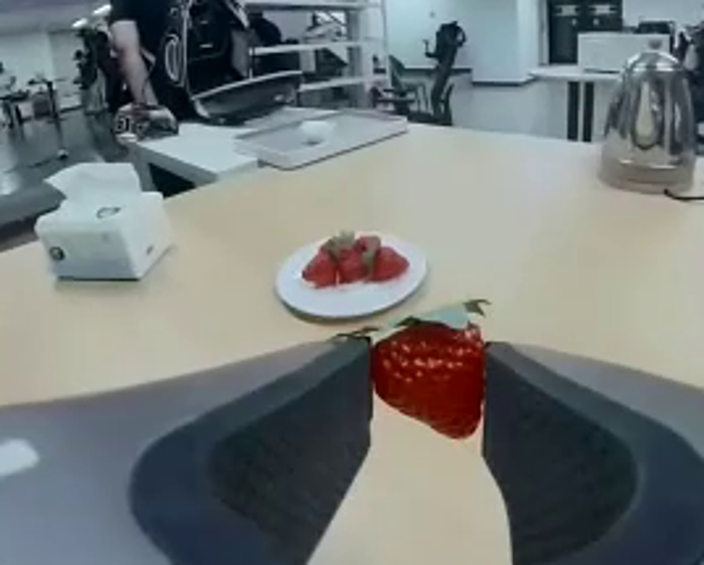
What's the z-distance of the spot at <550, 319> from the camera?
about 324 millimeters
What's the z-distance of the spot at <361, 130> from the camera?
about 939 millimeters
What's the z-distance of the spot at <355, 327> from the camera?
about 361 millimeters
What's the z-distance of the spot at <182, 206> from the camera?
about 655 millimeters
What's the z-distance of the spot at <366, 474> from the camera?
about 246 millimeters
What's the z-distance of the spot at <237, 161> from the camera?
about 835 millimeters
